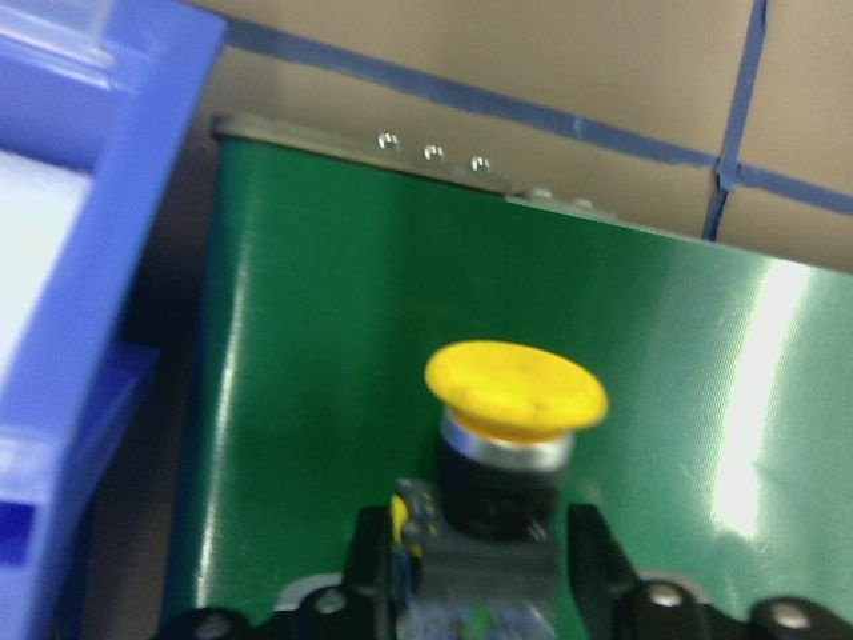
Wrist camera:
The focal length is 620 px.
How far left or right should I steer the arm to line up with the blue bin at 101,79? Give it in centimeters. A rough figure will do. 9 centimeters left
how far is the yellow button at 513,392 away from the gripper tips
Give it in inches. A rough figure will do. 2 inches
